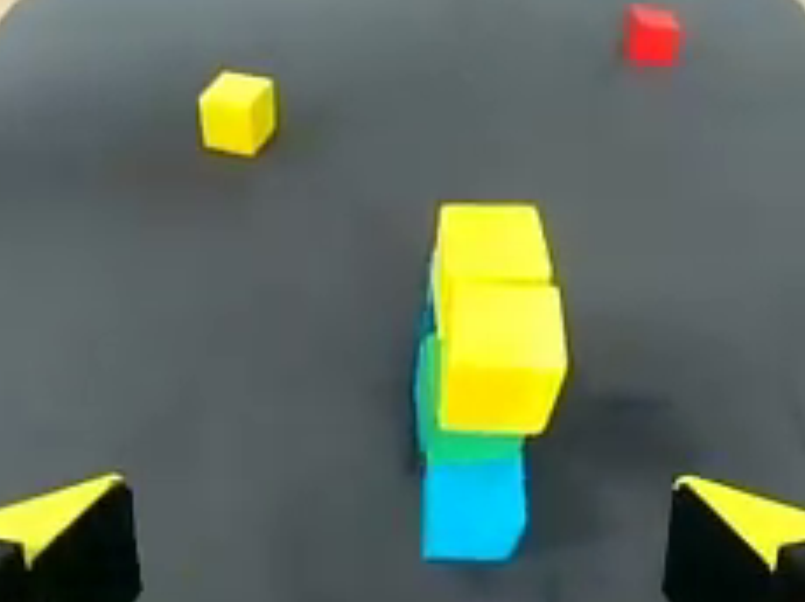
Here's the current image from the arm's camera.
### From the camera's view, does putting your hand on the left side of the red cube at (652, 29) and pushing move the red cube at (652, 29) toward the yellow cube at (502, 379)?
no

### A laser rangefinder at the camera fires one pulse that strikes both the yellow cube at (502, 379) and the red cube at (652, 29). Does the reflection off the yellow cube at (502, 379) come back earlier?
yes

### If x were measured rightward from the left edge, which of the red cube at (652, 29) and the image centre would have the higher x, the object or the centre?
the object

